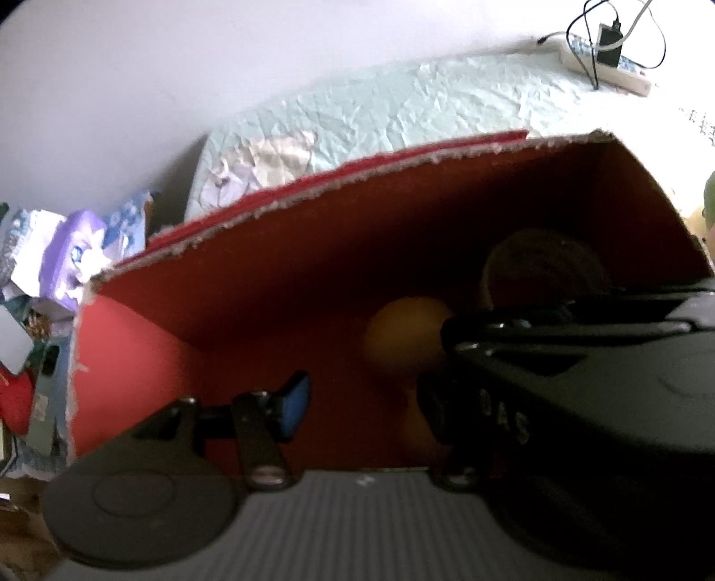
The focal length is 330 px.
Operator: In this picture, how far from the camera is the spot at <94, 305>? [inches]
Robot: 5.3 inches
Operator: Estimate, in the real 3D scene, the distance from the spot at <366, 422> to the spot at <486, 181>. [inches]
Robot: 6.3 inches
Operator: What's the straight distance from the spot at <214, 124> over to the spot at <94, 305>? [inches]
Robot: 14.3 inches
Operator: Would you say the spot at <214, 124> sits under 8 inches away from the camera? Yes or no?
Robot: No
